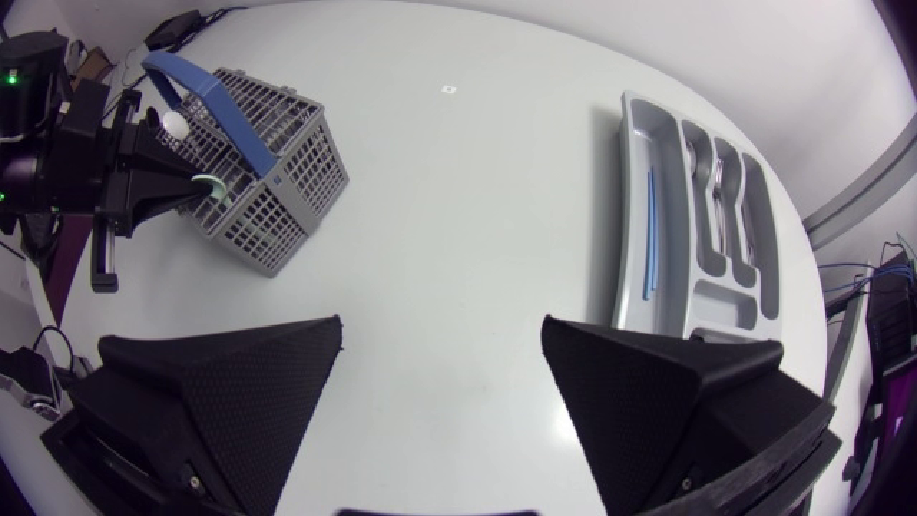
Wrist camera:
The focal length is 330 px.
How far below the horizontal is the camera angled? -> about 70 degrees
